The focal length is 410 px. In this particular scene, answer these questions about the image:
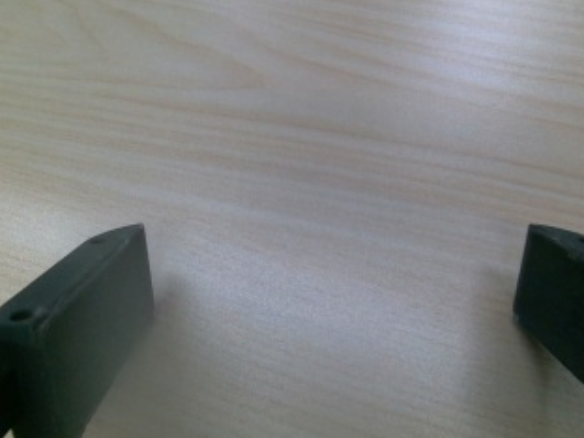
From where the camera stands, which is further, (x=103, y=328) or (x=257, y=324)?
(x=257, y=324)

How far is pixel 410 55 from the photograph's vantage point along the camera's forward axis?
0.468 ft

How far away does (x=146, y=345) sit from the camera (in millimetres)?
99

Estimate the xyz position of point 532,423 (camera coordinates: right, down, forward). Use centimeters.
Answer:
(5.4, 4.6, 9.0)

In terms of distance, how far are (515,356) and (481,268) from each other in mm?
23

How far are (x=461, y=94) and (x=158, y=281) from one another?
0.112 metres

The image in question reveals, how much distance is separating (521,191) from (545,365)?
1.91 inches

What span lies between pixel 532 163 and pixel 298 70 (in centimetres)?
8.1

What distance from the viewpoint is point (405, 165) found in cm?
12.2

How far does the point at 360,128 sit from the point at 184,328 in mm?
78

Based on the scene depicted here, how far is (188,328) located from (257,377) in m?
0.021

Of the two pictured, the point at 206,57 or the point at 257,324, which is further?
the point at 206,57

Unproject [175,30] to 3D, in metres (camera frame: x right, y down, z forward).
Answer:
(-0.043, -0.069, 0.149)

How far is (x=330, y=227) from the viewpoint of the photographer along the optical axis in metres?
0.113

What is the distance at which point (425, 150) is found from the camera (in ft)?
0.407

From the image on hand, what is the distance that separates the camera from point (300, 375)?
95 mm

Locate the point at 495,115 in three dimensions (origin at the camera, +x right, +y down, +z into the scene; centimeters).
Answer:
(6.6, -3.4, 13.0)

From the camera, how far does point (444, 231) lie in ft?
0.367

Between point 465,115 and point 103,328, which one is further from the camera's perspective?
point 465,115

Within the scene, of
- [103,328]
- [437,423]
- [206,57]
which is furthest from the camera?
[206,57]

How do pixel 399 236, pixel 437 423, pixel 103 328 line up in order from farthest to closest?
pixel 399 236
pixel 437 423
pixel 103 328

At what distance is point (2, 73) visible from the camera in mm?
140

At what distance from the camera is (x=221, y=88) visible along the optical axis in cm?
13.6
